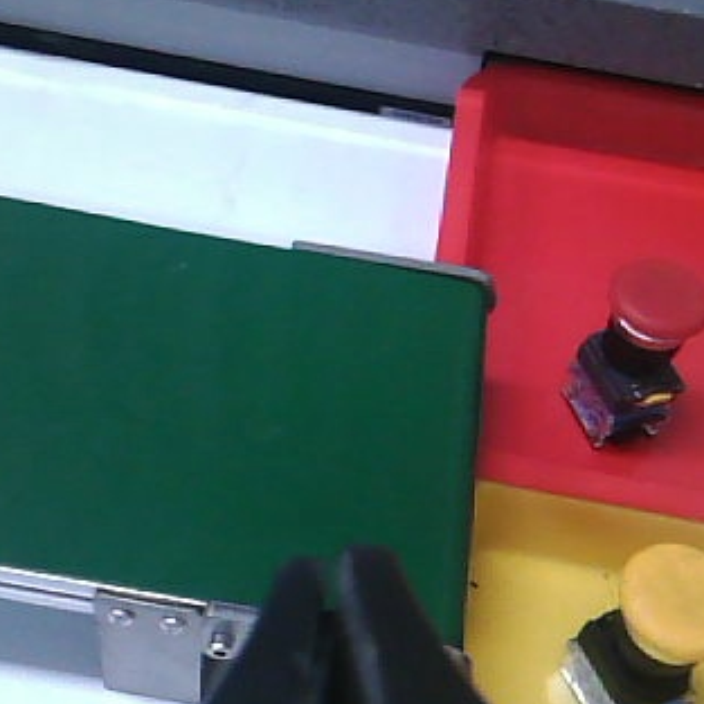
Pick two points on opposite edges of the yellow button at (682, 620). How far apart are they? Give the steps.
Real span ≈ 3.7 cm
Edges: (682, 545), (682, 664)
Apparent span = 664 − 545 = 119 px
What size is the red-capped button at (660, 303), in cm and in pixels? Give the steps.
Real span ≈ 3.6 cm
Edges: (624, 267), (692, 335)
Apparent span = √((692 − 624)² + (335 − 267)²) = 96 px
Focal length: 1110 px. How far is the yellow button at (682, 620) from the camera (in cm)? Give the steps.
Distance = focal length × real span / apparent span = 1110 × 3.7 / 119 = 34.5 cm
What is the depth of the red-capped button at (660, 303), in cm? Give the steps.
Distance = focal length × real span / apparent span = 1110 × 3.6 / 96 = 41.6 cm
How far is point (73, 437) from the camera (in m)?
0.361
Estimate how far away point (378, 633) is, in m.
0.094
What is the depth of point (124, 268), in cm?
40.8
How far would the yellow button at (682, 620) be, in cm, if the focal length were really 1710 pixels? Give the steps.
Distance = focal length × real span / apparent span = 1710 × 3.7 / 119 = 53.2 cm
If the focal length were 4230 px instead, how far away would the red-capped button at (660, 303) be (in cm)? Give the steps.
Distance = focal length × real span / apparent span = 4230 × 3.6 / 96 = 158.6 cm
